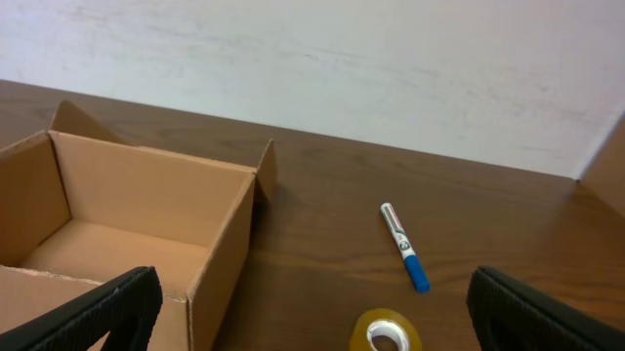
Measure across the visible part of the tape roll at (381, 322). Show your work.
True size ~ 5.1 cm
Edge pixels: (354, 329), (415, 329)
Size in the image = 415 - 354 = 61 px
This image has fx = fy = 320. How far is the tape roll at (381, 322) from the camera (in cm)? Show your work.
Distance from the camera = focal length * true size / size in the image = 320 * 5.1 / 61 = 26.8 cm
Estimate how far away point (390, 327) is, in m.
0.263
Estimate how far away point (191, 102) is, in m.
0.602
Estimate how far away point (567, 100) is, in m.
0.567
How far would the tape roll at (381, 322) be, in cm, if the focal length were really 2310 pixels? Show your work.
Distance from the camera = focal length * true size / size in the image = 2310 * 5.1 / 61 = 193.1 cm
